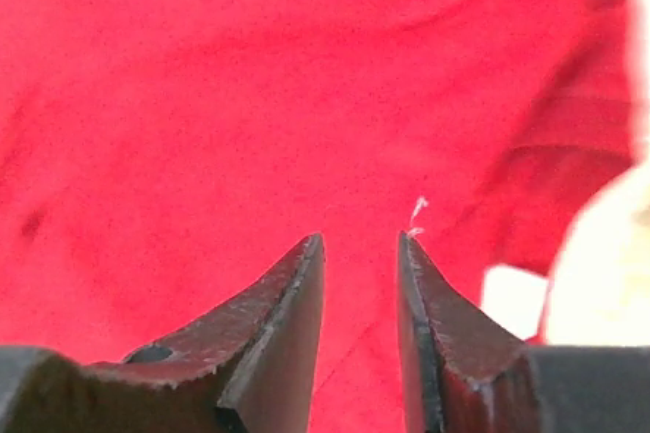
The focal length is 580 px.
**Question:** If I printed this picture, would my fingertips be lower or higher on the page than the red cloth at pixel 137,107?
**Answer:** In the picture, the fingertips appear lower than the red cloth at pixel 137,107.

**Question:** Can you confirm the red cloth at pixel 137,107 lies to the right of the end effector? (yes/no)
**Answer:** no

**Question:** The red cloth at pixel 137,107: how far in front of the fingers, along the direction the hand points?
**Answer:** 9 centimeters or so.

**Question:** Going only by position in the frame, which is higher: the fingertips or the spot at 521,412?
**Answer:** The fingertips are higher in the frame.

